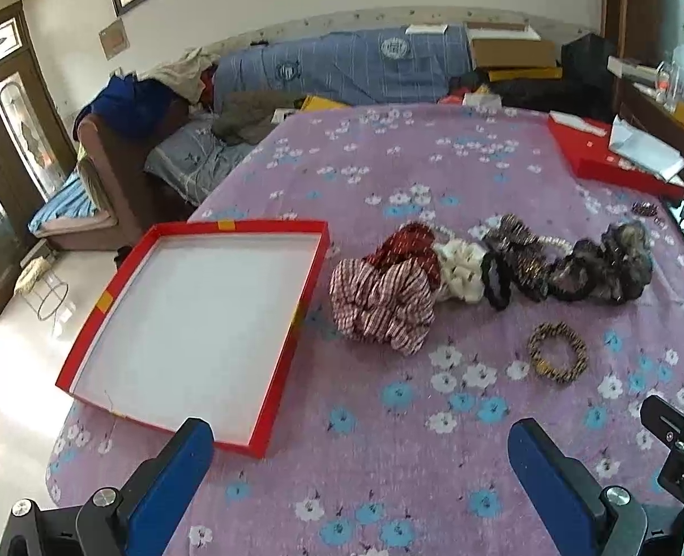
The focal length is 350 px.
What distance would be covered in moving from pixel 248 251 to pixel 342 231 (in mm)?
117

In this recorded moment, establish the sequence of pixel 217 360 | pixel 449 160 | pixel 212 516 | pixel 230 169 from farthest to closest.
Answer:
pixel 230 169 > pixel 449 160 > pixel 217 360 > pixel 212 516

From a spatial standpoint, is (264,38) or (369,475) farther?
(264,38)

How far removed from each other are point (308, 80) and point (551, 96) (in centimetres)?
116.4

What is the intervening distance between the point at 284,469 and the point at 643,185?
0.658m

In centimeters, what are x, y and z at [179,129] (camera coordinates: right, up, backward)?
(-93.5, 87.3, -172.6)

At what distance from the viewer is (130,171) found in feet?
5.085

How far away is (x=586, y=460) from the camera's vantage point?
190 mm

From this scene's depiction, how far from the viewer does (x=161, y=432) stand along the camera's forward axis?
0.252 m

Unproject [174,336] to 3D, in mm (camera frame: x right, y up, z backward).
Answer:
(-177, -57, -332)

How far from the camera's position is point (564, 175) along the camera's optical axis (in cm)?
46.1

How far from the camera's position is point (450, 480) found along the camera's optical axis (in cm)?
20.6

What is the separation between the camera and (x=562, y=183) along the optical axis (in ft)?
1.459

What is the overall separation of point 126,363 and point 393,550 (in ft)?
1.030

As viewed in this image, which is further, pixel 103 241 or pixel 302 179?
pixel 103 241

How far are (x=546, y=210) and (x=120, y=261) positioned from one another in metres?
2.003

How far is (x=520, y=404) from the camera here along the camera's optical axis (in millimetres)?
237

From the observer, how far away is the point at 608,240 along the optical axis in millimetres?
290

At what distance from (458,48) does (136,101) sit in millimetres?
1585

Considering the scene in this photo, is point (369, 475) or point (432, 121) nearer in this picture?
point (369, 475)

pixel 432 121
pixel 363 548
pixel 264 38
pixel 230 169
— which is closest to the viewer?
pixel 363 548

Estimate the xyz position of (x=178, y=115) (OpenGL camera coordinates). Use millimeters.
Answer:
(-961, 977, -1728)

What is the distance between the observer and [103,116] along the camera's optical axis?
4.228ft
